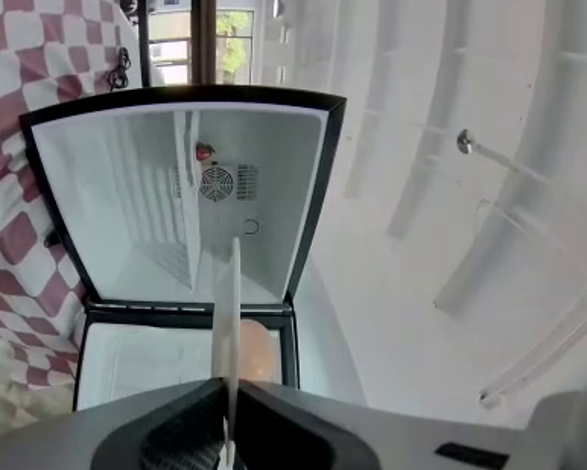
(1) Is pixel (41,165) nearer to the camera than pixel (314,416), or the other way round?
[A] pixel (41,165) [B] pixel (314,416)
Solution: B
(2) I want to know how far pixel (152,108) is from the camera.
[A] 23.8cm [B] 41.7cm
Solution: A
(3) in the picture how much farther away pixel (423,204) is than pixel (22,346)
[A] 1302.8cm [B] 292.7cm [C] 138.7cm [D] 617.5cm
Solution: B
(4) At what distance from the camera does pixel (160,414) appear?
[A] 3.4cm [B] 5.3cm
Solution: B
